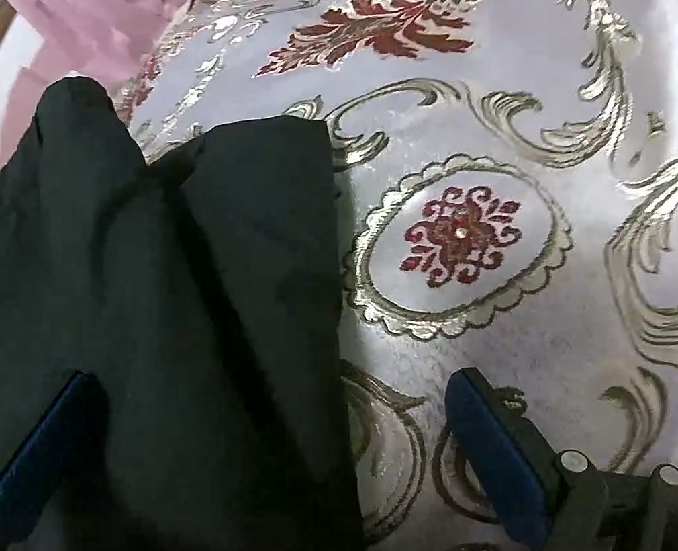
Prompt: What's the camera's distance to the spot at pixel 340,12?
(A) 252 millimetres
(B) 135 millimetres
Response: (A)

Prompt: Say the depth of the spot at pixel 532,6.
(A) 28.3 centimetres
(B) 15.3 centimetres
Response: (B)

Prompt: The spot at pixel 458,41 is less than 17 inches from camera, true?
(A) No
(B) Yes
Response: (B)

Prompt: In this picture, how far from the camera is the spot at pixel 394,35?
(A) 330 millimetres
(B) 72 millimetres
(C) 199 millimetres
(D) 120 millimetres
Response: (C)

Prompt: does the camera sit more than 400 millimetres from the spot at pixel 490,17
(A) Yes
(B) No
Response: (B)

